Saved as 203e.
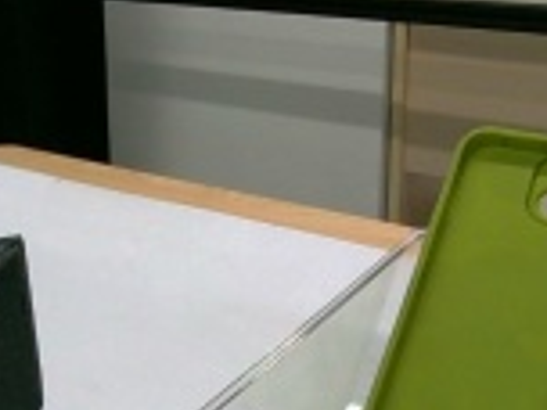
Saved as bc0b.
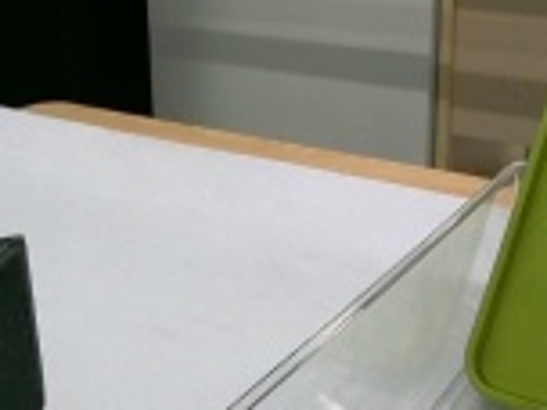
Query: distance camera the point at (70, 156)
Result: 58.4 cm.
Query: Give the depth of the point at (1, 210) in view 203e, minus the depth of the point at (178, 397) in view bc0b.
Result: 29.8 cm.
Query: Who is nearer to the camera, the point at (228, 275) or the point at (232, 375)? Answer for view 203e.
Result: The point at (232, 375).
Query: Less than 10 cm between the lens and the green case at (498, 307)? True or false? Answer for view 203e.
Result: False.
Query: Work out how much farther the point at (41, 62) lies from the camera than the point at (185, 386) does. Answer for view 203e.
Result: 132.4 cm.
